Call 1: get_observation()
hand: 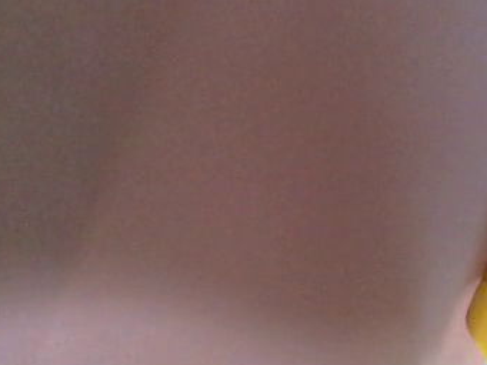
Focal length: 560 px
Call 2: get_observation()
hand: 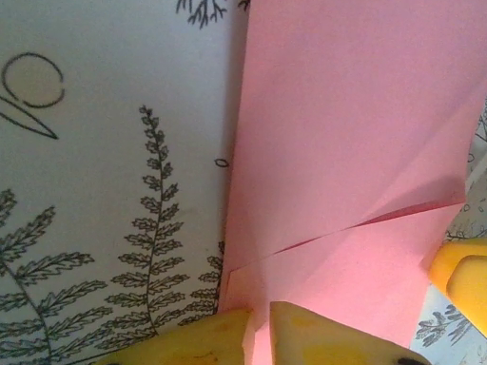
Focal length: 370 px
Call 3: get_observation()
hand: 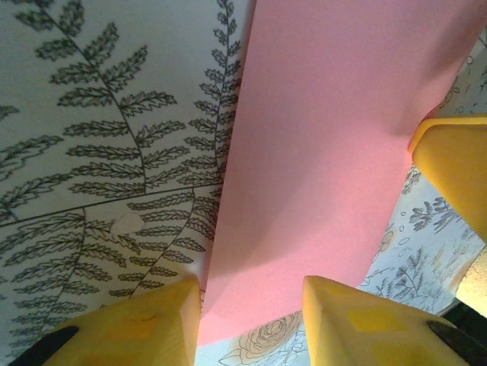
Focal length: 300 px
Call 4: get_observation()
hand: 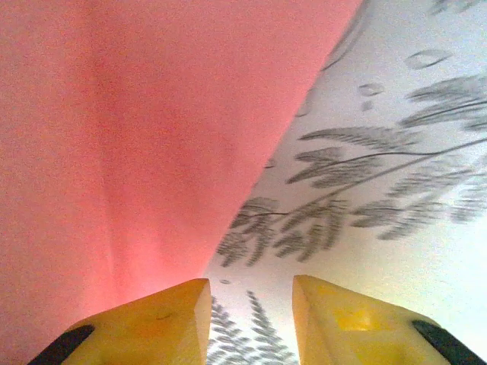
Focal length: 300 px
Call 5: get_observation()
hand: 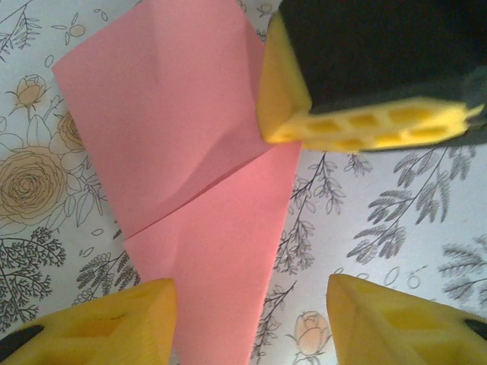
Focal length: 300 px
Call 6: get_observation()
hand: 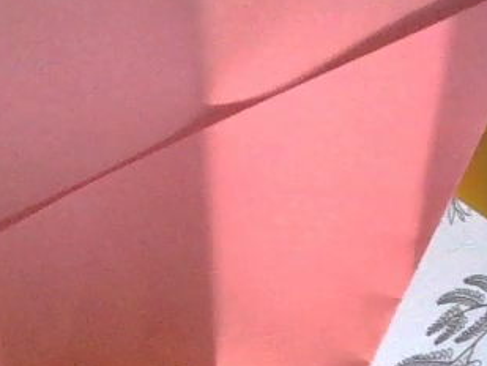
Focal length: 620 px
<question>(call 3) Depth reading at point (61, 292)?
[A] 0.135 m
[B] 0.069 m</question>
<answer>[B]</answer>
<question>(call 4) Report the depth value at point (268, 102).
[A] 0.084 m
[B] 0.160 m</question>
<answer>[A]</answer>
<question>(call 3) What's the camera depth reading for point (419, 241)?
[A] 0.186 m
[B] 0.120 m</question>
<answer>[A]</answer>
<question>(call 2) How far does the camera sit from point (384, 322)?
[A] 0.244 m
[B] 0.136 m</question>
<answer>[B]</answer>
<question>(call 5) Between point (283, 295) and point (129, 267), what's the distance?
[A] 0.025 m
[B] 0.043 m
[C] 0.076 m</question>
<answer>[C]</answer>
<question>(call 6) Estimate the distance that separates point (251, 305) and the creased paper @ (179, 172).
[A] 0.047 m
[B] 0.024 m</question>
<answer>[B]</answer>
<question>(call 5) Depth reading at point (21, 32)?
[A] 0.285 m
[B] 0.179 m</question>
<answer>[B]</answer>
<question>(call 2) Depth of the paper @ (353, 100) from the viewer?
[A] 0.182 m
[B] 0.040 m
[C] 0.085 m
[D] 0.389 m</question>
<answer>[C]</answer>
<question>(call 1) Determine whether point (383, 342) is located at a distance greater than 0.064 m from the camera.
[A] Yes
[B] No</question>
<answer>[A]</answer>
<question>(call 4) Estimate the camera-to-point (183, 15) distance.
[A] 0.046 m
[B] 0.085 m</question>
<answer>[B]</answer>
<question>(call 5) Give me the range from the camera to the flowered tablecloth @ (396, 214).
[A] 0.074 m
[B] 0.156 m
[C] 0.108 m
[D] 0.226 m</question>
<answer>[B]</answer>
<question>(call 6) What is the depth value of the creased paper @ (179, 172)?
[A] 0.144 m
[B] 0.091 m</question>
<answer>[B]</answer>
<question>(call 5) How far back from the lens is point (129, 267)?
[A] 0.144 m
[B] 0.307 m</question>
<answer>[A]</answer>
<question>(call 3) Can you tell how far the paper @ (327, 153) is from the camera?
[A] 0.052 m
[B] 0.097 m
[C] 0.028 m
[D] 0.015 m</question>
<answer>[B]</answer>
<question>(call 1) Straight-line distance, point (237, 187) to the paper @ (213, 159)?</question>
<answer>0.008 m</answer>
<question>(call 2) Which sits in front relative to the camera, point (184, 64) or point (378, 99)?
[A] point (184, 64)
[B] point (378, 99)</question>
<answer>[A]</answer>
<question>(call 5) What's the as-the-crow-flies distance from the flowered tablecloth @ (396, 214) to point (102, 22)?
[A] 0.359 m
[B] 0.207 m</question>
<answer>[B]</answer>
